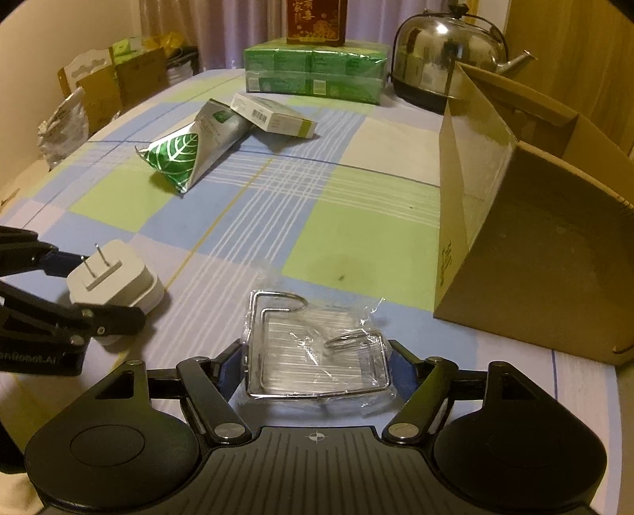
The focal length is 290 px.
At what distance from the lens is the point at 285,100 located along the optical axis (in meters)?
0.467

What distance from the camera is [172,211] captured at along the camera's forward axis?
0.850 feet

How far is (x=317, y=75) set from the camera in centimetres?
44.5

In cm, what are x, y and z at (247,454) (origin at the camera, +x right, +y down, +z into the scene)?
(-1.3, 3.6, 5.0)

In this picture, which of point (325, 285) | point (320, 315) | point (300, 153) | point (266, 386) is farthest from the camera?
point (300, 153)

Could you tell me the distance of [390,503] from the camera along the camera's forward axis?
0.037 meters

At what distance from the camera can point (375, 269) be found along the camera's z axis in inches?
8.65

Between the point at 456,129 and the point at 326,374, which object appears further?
the point at 456,129

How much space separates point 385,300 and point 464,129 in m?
0.159

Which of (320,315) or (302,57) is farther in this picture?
(302,57)

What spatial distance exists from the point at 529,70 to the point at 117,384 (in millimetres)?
736

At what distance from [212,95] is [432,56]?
0.441 metres

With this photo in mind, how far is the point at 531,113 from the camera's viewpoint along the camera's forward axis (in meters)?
0.294

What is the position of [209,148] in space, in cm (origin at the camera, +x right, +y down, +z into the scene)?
(-12.0, -14.3, 30.2)

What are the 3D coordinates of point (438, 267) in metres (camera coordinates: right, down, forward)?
(0.096, -0.006, 0.219)

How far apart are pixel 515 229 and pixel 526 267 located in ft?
0.091

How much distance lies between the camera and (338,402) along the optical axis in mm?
138

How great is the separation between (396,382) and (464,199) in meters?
0.132

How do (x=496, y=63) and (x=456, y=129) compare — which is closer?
(x=456, y=129)

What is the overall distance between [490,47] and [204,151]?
0.540 m

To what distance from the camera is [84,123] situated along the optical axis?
815 millimetres

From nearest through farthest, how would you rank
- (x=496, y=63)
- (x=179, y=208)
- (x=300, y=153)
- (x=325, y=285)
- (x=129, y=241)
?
(x=325, y=285) < (x=129, y=241) < (x=179, y=208) < (x=300, y=153) < (x=496, y=63)

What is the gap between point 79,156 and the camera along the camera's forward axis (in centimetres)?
36.7
